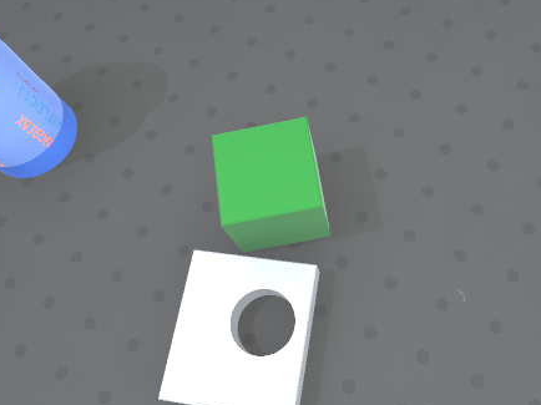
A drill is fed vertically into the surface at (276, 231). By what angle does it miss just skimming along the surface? 0 deg.
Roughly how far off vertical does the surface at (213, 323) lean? 90 deg.
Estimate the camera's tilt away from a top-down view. 23 deg.
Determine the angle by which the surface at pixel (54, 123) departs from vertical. 0 deg.
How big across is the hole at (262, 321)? 29 mm.
